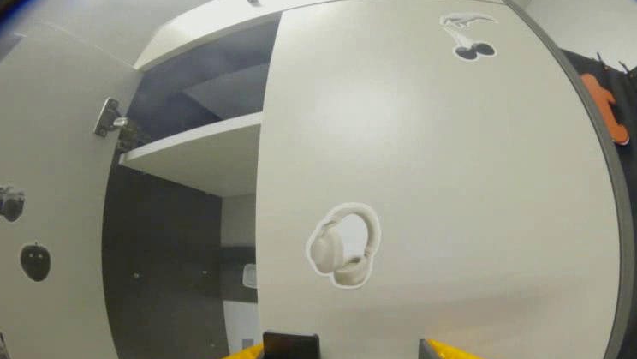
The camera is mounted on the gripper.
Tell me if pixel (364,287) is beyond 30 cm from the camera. No
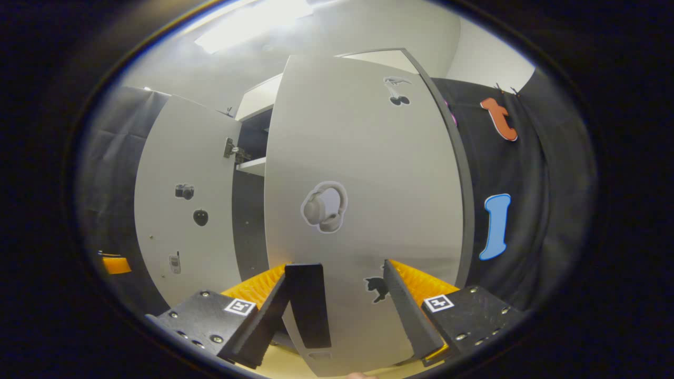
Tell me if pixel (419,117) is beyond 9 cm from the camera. Yes
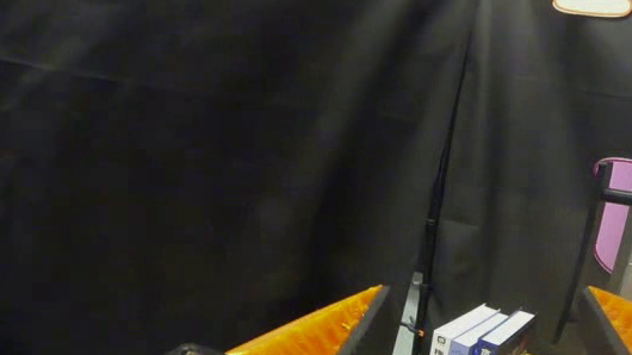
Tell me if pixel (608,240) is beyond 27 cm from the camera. Yes
